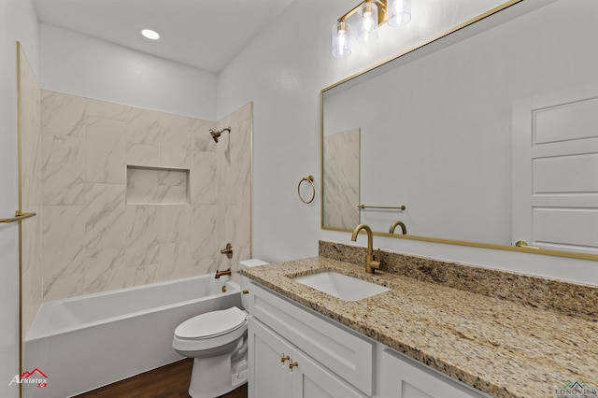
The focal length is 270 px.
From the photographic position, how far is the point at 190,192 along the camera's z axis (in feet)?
9.55

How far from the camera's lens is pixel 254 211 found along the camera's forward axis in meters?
2.38

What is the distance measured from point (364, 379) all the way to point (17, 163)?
2.04m

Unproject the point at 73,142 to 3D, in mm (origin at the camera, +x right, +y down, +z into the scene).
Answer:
(-1932, -484, 2324)

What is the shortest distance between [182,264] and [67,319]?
3.16 feet

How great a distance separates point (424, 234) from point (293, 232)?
0.95m

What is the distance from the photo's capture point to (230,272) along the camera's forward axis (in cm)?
268

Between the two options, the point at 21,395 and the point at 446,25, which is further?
the point at 21,395

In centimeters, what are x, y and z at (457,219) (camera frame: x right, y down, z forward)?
(64, 8, 109)

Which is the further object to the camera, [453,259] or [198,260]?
[198,260]

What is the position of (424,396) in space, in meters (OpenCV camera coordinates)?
(0.30, 0.46, 0.64)

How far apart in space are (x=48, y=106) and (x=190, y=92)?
1.19 meters

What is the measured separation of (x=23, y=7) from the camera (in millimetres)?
1663

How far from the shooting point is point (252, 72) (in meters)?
2.39

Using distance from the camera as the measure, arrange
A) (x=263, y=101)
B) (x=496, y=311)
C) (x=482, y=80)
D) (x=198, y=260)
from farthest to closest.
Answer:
1. (x=198, y=260)
2. (x=263, y=101)
3. (x=482, y=80)
4. (x=496, y=311)

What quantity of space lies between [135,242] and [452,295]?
2.66 metres

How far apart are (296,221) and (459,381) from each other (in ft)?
4.59

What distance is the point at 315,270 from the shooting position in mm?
1371

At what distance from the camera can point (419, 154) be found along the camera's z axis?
122 cm

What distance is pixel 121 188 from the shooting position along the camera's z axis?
2.52 m

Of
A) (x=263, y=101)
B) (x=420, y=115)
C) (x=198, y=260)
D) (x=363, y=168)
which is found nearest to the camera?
(x=420, y=115)

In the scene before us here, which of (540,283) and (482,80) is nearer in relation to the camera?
(540,283)

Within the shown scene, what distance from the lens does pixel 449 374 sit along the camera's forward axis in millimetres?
568
